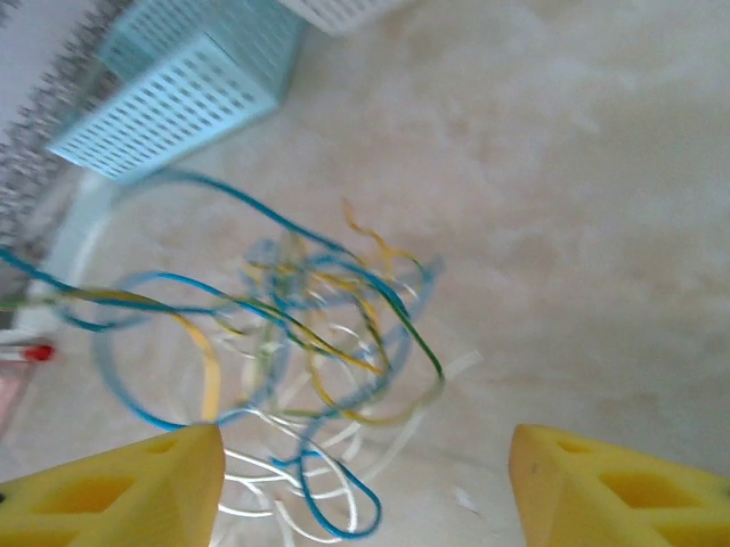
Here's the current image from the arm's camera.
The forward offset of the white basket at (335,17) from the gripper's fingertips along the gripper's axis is 0.329 m.
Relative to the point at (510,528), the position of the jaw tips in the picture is higher.
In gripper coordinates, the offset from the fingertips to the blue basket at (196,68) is 0.131 m left, 0.069 m up and 0.315 m forward.
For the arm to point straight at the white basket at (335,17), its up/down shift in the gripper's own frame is 0.104 m up.
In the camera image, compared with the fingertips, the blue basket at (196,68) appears higher.
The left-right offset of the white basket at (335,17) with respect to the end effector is 0.022 m left.
